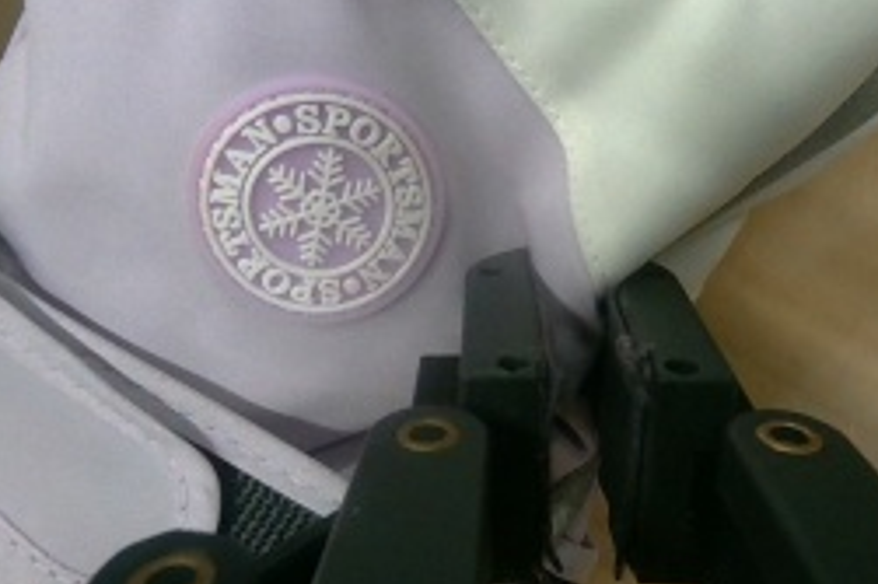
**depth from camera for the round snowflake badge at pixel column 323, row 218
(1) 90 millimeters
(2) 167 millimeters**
1

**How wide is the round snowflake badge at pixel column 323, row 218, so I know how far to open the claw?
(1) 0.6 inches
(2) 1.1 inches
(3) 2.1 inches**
2

